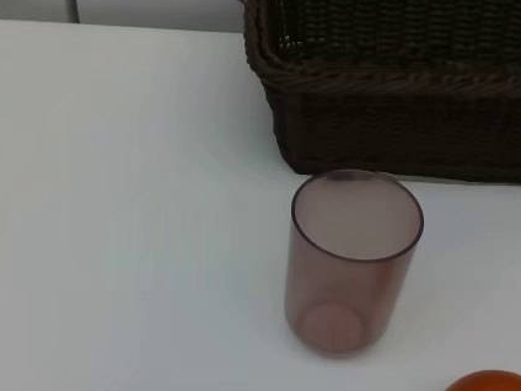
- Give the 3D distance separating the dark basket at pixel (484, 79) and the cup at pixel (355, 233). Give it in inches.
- Straight line: 5in.
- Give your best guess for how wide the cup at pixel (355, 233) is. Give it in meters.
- Looks like 0.06m.
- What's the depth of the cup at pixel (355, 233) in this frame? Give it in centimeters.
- Looks like 44cm.
